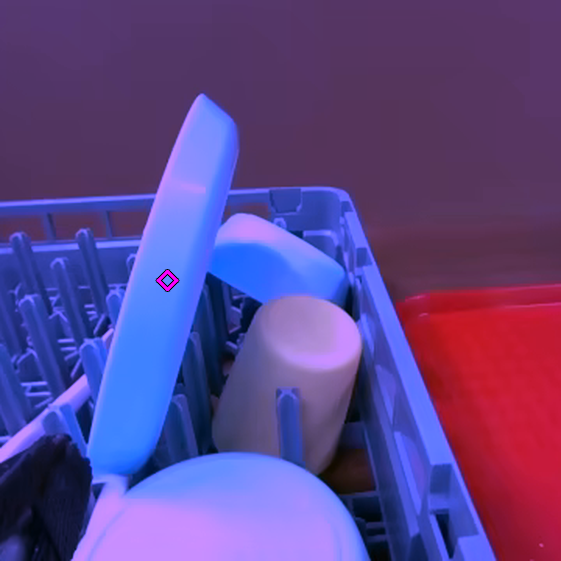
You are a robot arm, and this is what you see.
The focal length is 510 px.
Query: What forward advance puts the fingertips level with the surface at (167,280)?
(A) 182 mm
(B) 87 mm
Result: (B)
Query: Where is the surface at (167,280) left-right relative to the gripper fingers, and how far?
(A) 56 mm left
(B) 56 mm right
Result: (A)
